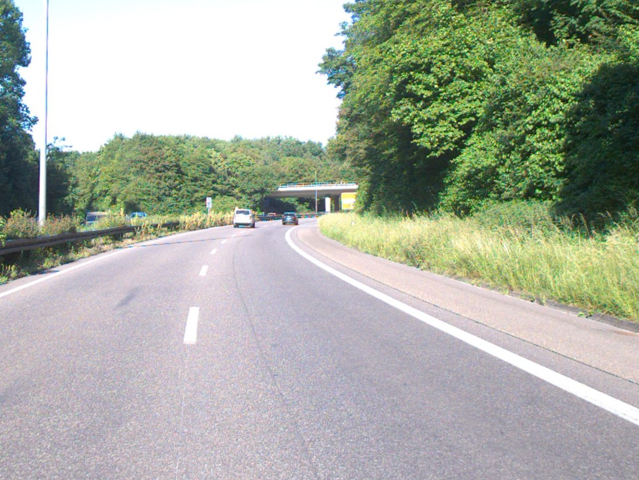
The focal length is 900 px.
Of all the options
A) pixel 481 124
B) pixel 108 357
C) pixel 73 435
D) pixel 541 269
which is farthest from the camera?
pixel 481 124

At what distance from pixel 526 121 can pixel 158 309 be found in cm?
1802

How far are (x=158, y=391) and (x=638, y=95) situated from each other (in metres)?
18.1

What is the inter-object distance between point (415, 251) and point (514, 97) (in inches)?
291

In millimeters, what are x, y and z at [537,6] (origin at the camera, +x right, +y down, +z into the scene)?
(8711, -8913, 36646)

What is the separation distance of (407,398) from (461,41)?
30.6 metres

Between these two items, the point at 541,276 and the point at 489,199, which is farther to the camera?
the point at 489,199

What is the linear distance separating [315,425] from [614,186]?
61.8ft

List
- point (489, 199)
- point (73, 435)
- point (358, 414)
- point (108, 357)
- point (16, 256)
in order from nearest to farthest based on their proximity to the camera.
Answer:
point (73, 435), point (358, 414), point (108, 357), point (16, 256), point (489, 199)

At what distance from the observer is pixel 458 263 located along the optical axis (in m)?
24.1

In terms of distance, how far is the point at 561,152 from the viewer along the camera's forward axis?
27310 millimetres

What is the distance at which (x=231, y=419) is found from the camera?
22.2ft

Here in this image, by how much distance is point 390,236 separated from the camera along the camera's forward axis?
34481 millimetres

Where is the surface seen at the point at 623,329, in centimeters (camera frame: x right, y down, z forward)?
(440, 123, 1352)

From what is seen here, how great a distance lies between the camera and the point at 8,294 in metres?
16.2

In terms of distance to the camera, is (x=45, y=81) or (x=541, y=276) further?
(x=45, y=81)

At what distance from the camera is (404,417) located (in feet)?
23.1

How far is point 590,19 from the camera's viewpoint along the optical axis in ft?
113

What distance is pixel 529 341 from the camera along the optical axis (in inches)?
467

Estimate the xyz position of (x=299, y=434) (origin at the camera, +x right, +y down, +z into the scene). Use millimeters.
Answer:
(-148, 1317, 6466)

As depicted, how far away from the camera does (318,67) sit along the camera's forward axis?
57.5 meters

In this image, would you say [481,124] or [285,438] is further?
[481,124]

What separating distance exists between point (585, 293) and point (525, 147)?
1436 centimetres
